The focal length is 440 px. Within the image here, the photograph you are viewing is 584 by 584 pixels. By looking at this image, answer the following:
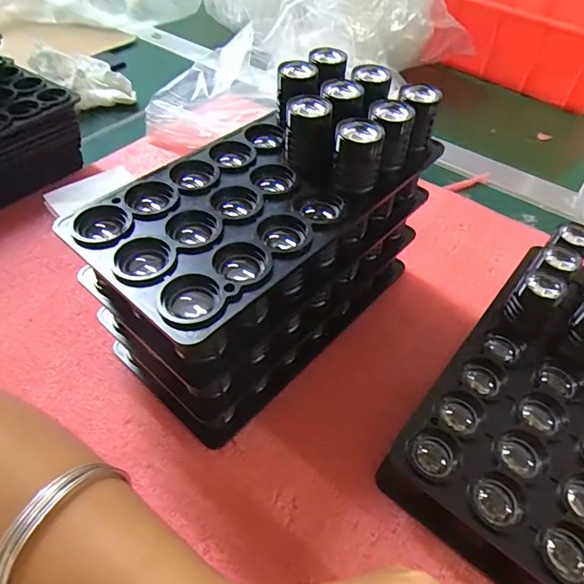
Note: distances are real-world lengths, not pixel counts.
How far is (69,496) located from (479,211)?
36.6 centimetres

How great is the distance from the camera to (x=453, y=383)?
23.8 centimetres

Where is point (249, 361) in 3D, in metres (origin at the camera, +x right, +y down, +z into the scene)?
(-0.022, 0.036, 0.231)

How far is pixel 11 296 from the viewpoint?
31.1 cm

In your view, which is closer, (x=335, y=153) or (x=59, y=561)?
(x=59, y=561)

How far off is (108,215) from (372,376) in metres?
0.176

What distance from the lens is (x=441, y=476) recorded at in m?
0.209

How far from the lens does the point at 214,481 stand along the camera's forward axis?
0.238 metres

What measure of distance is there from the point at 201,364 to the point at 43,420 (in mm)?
100

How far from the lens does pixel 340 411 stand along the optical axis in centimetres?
26.4

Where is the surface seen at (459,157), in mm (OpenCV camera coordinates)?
(167, -135, 444)

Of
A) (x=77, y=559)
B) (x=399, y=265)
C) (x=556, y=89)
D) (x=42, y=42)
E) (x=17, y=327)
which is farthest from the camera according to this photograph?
(x=556, y=89)

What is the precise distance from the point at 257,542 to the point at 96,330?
0.166 metres

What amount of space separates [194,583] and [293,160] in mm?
198

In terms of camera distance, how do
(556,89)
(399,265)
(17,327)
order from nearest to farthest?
(17,327), (399,265), (556,89)

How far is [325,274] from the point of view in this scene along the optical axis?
248 mm

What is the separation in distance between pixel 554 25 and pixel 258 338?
0.524 meters

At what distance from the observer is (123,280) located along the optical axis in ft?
0.620

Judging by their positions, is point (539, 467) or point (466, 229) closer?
point (539, 467)

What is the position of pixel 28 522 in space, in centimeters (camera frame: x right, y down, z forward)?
(-10.0, 8.7, 16.8)

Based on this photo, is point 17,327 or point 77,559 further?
point 17,327

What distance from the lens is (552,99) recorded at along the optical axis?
54.0 cm

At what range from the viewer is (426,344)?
29.3 centimetres
